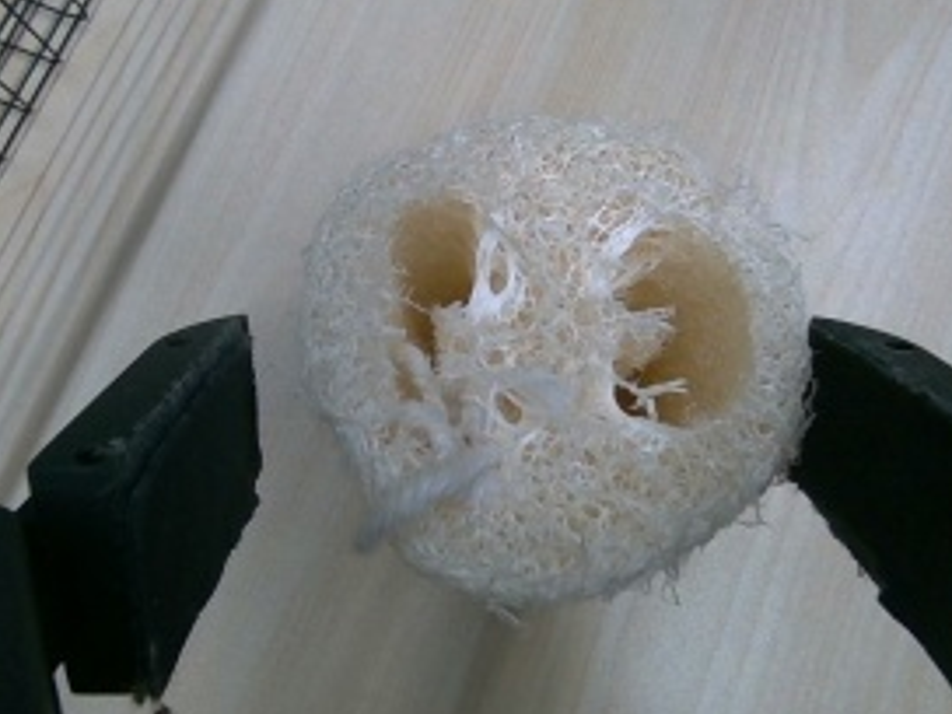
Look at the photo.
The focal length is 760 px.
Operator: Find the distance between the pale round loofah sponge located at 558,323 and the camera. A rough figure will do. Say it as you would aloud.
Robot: four inches
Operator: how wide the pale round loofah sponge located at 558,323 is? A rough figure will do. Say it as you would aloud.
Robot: two inches
